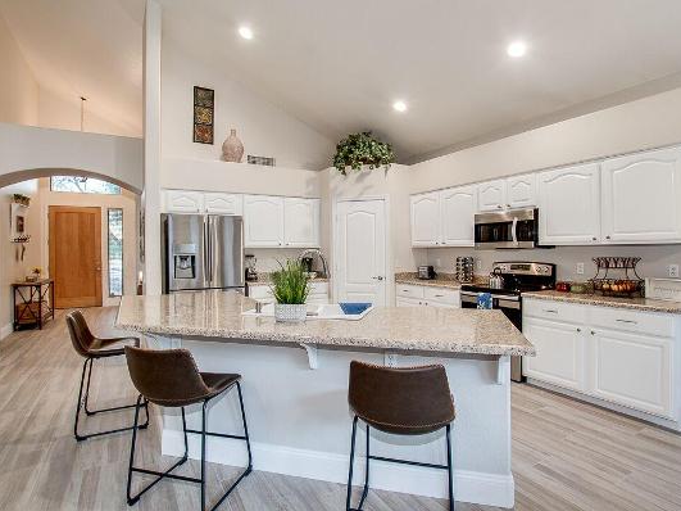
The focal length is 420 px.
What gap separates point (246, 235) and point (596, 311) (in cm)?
391

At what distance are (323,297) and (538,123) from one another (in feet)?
10.6

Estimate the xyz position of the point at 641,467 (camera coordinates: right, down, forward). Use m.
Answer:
(1.77, 1.25, 2.46)

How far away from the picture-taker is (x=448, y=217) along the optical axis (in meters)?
4.91

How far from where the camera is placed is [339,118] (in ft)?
18.4

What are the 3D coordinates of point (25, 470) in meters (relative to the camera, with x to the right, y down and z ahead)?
(-1.89, 1.29, 2.52)

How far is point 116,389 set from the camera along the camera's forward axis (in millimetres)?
3965

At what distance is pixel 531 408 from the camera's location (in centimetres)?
333

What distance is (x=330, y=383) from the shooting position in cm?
231

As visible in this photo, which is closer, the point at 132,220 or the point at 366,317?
the point at 366,317

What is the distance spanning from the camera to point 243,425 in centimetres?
251

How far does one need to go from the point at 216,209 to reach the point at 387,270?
227 centimetres

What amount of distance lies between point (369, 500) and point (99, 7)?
5.44 meters

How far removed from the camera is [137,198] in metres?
6.31

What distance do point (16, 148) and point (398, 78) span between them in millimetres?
4223

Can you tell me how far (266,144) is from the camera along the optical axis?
19.3 ft

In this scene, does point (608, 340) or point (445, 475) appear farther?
point (608, 340)

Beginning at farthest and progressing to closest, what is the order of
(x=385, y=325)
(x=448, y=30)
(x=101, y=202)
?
(x=101, y=202)
(x=448, y=30)
(x=385, y=325)

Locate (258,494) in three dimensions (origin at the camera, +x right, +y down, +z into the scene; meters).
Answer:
(-0.44, 1.27, 2.22)

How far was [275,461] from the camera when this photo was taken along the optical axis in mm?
2422

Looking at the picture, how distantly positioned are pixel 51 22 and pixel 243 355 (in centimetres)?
532

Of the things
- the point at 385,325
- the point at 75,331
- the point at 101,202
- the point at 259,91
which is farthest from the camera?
the point at 101,202
